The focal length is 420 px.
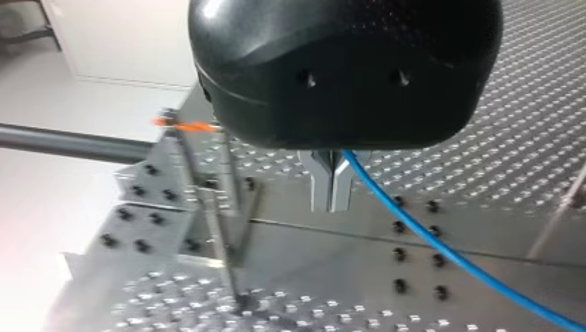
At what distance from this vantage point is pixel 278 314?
1.013 ft

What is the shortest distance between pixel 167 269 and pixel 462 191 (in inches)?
10.85

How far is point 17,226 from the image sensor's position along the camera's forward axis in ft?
4.259

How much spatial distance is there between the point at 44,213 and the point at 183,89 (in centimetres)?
74.7

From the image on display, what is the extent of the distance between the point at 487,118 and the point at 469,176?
11.0 centimetres

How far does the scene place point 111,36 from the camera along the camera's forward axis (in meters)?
1.681

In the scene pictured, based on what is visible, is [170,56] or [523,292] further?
[170,56]

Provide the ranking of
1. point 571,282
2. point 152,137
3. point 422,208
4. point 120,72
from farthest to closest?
point 120,72 → point 152,137 → point 422,208 → point 571,282

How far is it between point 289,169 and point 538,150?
0.266 m

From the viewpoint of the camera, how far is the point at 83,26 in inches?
65.52

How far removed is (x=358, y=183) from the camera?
410mm

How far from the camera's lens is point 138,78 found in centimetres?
180.6

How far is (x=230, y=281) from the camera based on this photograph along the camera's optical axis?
29.0cm

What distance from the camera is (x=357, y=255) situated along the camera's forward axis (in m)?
0.347

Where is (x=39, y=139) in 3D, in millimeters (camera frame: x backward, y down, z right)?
(-502, -43, -305)

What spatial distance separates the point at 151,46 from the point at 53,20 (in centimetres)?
39.4

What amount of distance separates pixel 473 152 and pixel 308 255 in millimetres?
221

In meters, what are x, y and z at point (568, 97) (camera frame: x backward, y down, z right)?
(-0.524, -0.097, 0.339)

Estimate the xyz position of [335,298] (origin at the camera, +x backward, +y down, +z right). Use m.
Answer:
(-0.318, 0.093, 0.029)

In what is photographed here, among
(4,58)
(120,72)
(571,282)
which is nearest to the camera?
(571,282)

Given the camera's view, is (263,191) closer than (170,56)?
Yes

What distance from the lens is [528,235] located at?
364mm

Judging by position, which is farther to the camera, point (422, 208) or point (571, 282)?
point (422, 208)
